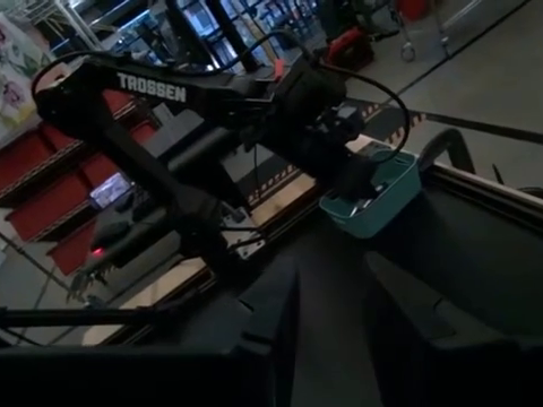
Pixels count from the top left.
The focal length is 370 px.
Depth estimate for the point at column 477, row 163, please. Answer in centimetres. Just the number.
182
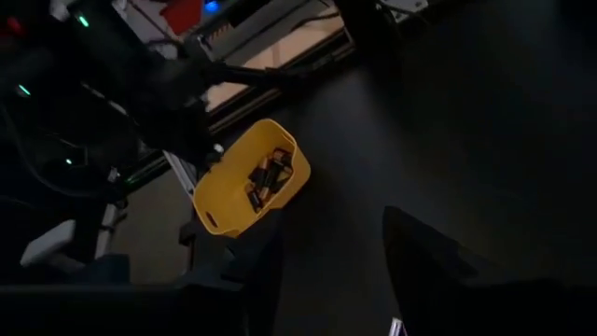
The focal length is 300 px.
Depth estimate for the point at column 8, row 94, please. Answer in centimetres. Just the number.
27
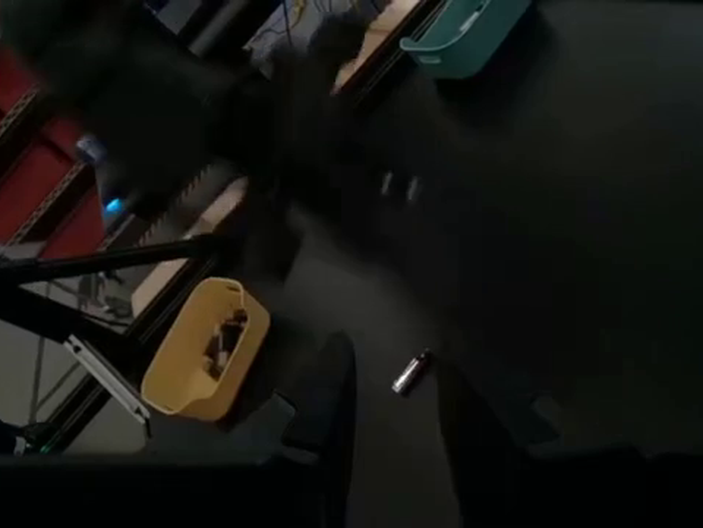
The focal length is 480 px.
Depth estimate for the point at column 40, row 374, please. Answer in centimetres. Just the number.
304
